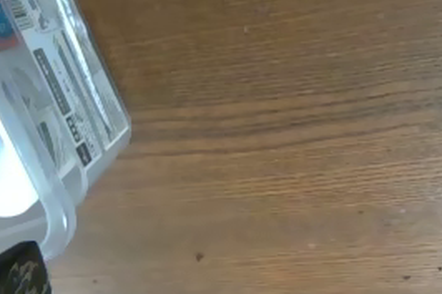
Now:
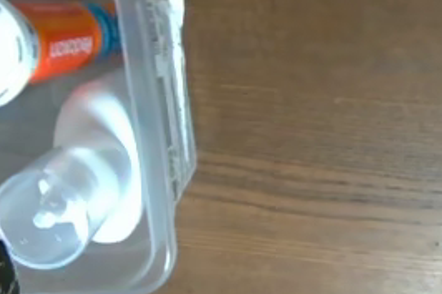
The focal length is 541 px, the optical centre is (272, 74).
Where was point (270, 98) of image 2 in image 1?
[181, 45]
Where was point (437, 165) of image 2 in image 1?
[365, 70]
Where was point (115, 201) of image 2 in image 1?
out of view
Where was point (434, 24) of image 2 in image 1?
out of view
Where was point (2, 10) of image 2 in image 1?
out of view
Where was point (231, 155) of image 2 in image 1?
[163, 109]
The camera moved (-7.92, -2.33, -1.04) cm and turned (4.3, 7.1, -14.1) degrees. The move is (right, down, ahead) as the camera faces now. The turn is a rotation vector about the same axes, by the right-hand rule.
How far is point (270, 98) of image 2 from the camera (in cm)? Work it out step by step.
Same point in image 1: (181, 45)
Lens distortion: small
With the camera's turn undone = (181, 45) rotated by (-4.3, -7.1, 14.1) degrees = (116, 55)
Shift in x = 116 − 270 = -154 px
Pixels from centre = 116 − 272 = -156 px
Depth = (focal length × move right − pixels from centre × move ahead) / shift = (541 × (-7.92) − (-156) × (-1.04)) / (-154) = (-4284.72 − 162.24) / (-154) = -4446.96 / (-154) = 28.9 cm
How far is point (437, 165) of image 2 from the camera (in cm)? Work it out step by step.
Same point in image 1: (365, 70)
Lens distortion: small
With the camera's turn undone = (365, 70) rotated by (-4.3, -7.1, 14.1) degrees = (291, 125)
Shift in x = 291 − 437 = -146 px
Pixels from centre = 291 − 272 = 19 px
Depth = (focal length × move right − pixels from centre × move ahead) / shift = (541 × (-7.92) − 19 × (-1.04)) / (-146) = (-4284.72 − (-19.76)) / (-146) = -4264.96 / (-146) = 29.2 cm
